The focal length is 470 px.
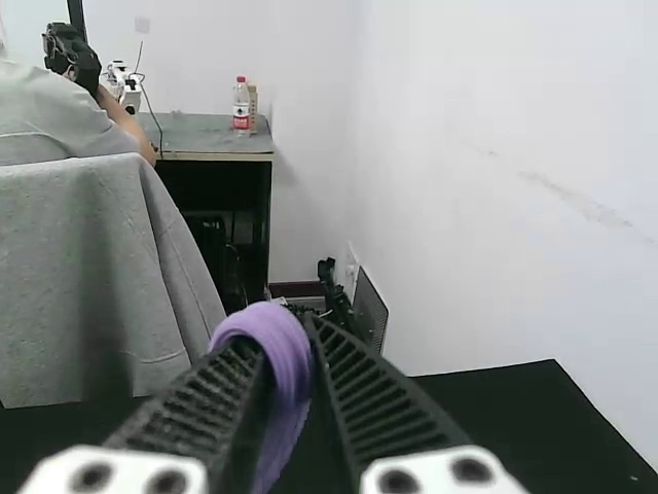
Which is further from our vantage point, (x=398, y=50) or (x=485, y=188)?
(x=398, y=50)

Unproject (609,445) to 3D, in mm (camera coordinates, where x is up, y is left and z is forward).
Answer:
(-232, -327, 528)

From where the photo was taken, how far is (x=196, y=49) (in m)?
1.945

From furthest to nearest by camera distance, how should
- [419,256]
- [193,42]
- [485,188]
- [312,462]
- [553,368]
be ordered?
[193,42], [419,256], [485,188], [553,368], [312,462]

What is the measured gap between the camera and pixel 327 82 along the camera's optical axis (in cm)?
170.0

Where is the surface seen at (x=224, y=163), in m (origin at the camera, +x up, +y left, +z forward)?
(0.317, 0.398, 1.872)

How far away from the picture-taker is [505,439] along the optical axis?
0.529 meters

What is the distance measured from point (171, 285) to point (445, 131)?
654 millimetres

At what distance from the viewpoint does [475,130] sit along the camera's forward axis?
900 mm

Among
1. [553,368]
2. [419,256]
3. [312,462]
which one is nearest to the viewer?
[312,462]

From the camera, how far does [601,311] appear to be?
24.06 inches

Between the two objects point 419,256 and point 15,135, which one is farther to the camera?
point 419,256

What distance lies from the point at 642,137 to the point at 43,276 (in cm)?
79.7

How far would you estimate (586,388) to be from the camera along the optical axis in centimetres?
63.5

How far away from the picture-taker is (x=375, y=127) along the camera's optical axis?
4.682 ft

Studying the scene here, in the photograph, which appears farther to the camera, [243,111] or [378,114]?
[243,111]

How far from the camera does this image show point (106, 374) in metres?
0.780

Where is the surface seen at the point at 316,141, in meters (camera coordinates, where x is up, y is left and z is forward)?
(0.386, 0.027, 1.782)

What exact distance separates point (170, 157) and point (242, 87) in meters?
0.443

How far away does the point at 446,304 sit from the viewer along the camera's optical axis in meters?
1.005

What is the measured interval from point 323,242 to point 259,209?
11.92 inches

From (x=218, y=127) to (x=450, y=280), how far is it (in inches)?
51.40

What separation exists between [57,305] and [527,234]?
728mm
